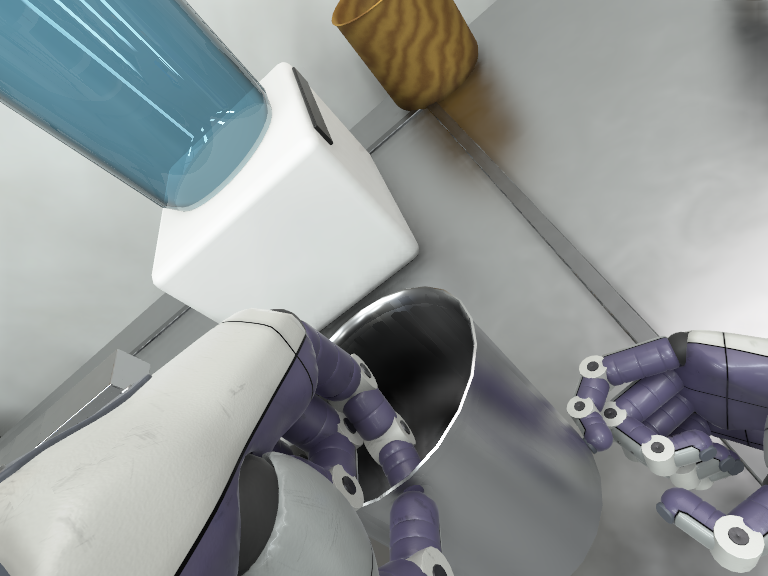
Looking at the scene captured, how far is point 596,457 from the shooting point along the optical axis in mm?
390

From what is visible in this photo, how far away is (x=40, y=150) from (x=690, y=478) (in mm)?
1140

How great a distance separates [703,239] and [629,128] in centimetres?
17.8

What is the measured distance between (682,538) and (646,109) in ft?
1.427

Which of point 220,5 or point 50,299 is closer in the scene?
point 220,5

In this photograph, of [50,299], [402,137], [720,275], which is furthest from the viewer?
[50,299]

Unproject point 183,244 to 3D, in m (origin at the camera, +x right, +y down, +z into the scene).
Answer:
(-0.228, -0.049, 0.559)

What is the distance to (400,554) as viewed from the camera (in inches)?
5.68

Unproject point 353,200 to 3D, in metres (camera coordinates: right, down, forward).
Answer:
(-0.035, -0.100, 0.562)

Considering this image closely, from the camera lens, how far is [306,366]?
0.418 ft

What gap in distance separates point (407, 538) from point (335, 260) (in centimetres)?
47.9

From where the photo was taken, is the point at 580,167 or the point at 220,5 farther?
the point at 220,5

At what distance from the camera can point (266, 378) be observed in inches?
4.36

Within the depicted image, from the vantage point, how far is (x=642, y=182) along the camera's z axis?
0.500 meters

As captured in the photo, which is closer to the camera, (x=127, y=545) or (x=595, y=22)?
(x=127, y=545)

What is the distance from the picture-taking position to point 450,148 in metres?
0.734

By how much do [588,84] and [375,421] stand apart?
1.986ft

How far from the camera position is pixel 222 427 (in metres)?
0.092

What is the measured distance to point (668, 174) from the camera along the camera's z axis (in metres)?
0.487

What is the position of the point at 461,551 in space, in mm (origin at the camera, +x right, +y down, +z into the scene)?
(30, 102, 191)

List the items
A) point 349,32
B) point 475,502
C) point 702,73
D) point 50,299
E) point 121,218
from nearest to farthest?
point 475,502 < point 702,73 < point 349,32 < point 121,218 < point 50,299

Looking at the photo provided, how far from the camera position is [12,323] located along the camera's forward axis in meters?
1.175

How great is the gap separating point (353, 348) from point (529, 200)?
0.394m
